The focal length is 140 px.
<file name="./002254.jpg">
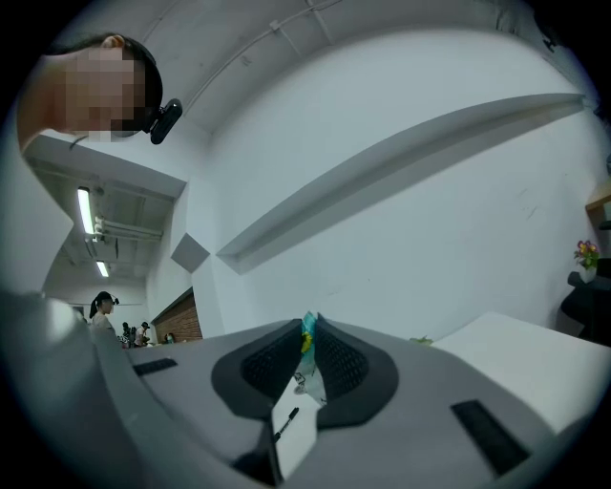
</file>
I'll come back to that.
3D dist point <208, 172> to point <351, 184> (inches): 51.9
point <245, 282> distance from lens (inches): 35.5
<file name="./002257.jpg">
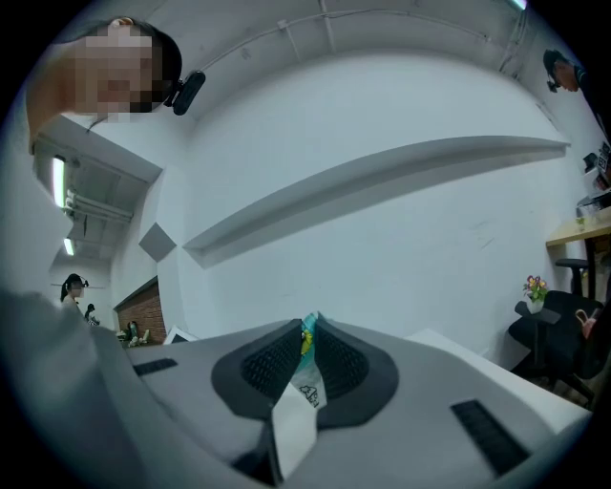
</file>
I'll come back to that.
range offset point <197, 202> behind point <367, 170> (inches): 6.8
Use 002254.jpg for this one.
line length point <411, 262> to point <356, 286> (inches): 9.6
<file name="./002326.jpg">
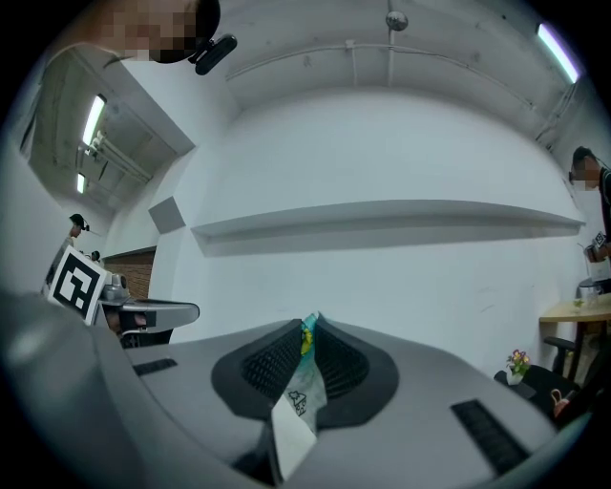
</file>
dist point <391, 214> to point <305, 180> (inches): 17.8
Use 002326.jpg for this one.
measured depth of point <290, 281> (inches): 27.2
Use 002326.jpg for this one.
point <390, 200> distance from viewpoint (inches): 21.3
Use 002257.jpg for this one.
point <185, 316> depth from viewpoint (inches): 25.5
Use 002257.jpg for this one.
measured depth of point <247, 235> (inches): 31.7
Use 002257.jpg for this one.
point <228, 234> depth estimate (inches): 33.3
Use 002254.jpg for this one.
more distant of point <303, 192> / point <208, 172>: point <208, 172>
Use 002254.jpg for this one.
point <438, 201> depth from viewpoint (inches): 18.0
